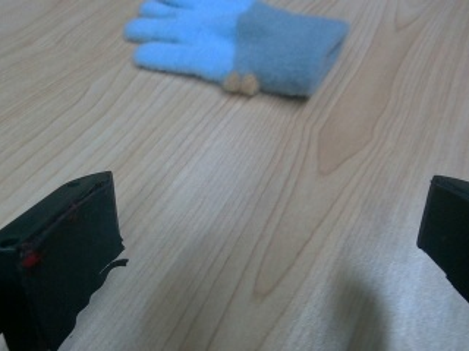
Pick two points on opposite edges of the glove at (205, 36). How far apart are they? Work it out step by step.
Real size ≈ 12.4 cm
Opposite edges: (133, 19), (331, 66)
Apparent size = √((331 − 133)² + (66 − 19)²) = 204 px
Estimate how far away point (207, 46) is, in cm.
17.4
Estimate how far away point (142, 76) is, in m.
0.18
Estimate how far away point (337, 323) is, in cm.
10.3
